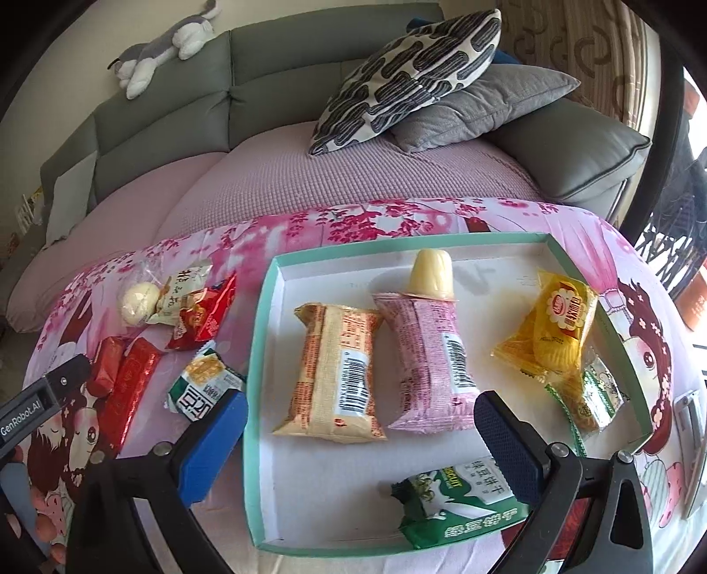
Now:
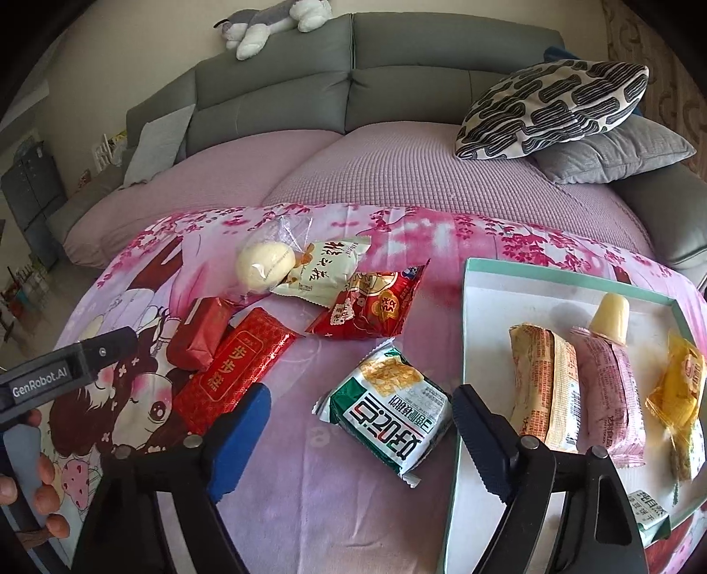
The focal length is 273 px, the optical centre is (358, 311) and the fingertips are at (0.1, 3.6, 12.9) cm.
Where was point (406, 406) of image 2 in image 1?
[214, 391]
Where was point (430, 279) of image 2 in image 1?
[256, 282]
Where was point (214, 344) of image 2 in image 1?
[114, 373]
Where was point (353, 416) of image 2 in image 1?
[181, 404]
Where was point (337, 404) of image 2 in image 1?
[173, 397]
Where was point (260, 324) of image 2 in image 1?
[139, 350]
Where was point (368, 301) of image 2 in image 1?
[187, 316]
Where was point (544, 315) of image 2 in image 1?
[362, 288]
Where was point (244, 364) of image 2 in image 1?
[133, 383]
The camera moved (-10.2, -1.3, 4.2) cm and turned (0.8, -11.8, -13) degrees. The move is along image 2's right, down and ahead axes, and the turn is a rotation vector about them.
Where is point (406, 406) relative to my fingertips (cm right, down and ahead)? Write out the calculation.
In image 1: (214, 391)
Lens distortion: too large to triangulate
Estimated depth ≈ 14.1 cm
Right of the camera ≈ 2.6 cm
Down from the camera ≈ 5.2 cm
From the fingertips = (right, down, depth) - fingertips = (2.6, 5.2, 14.1) - (0.1, 3.6, 12.9) = (2.5, 1.6, 1.2) cm
Between the fingers? maybe
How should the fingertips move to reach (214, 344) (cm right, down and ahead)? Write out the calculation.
In image 1: (114, 373)
Lens distortion: too large to triangulate
Estimated depth ≈ 19.6 cm
Right of the camera ≈ -11.5 cm
Down from the camera ≈ 2.7 cm
From the fingertips = (right, down, depth) - fingertips = (-11.5, 2.7, 19.6) - (0.1, 3.6, 12.9) = (-11.6, -0.9, 6.7) cm
Between the fingers? no
